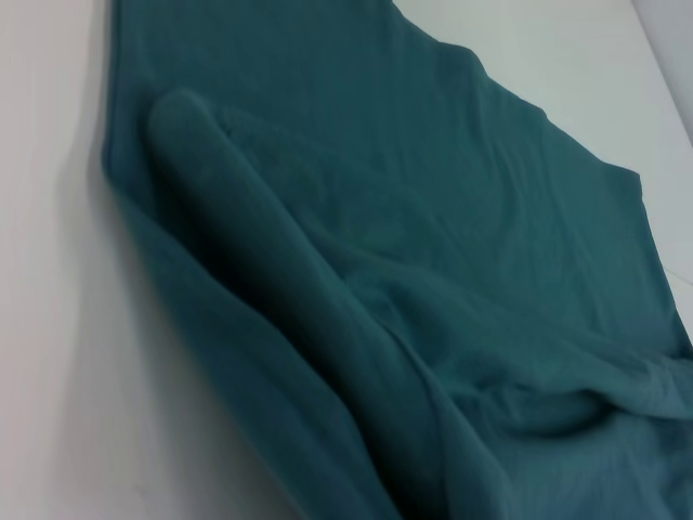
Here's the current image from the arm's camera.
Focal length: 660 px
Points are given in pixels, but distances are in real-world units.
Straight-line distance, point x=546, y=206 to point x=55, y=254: 382 millimeters.
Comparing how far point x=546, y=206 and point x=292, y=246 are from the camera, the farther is point x=546, y=206.
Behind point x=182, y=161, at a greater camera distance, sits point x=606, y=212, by 320 millimeters.
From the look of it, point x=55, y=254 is 219 millimeters from the camera.
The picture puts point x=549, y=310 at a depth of 436 millimeters.
